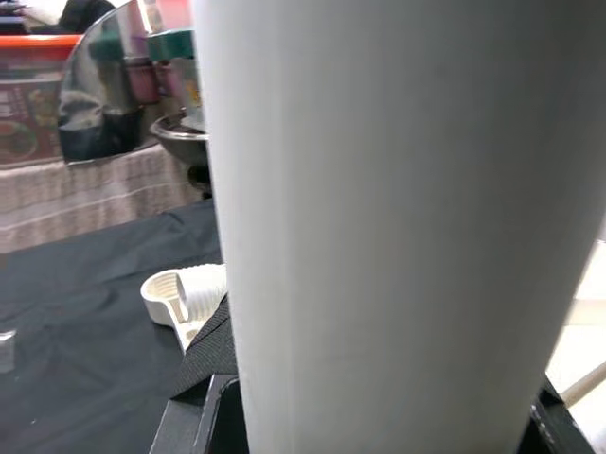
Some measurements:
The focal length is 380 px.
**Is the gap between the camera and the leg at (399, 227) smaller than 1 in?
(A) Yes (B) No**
B

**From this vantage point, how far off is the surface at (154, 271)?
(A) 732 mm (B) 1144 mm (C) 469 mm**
C

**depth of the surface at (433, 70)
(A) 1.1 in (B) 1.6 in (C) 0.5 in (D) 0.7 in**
B

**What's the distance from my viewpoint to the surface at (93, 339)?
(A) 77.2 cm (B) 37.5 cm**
B

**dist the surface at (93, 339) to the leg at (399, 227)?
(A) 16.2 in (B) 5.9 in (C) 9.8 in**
A

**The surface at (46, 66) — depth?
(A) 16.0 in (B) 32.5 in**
B

